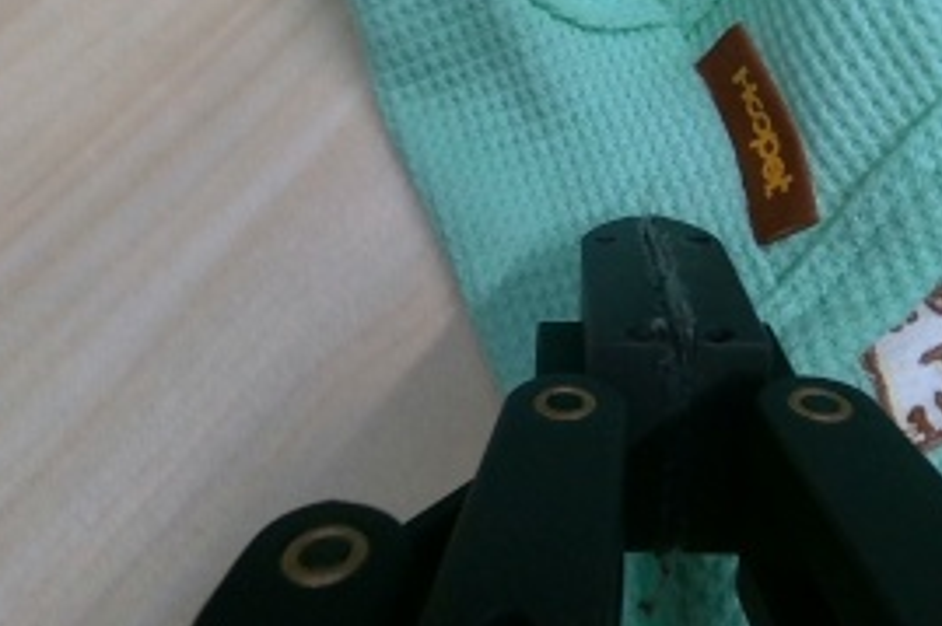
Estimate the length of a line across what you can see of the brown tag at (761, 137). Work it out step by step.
True span ~ 2.9 cm
Opposite edges: (725, 32), (793, 231)
Span in the image = sqrt((793 - 725)**2 + (231 - 32)**2) = 210 px
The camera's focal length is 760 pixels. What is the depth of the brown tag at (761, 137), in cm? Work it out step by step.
Depth = focal length * true span / span in the image = 760 * 2.9 / 210 = 10.5 cm
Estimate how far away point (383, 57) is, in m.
0.11
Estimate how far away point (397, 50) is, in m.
0.11
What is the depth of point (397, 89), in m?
0.11
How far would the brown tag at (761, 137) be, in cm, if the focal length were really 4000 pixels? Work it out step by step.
Depth = focal length * true span / span in the image = 4000 * 2.9 / 210 = 55.2 cm
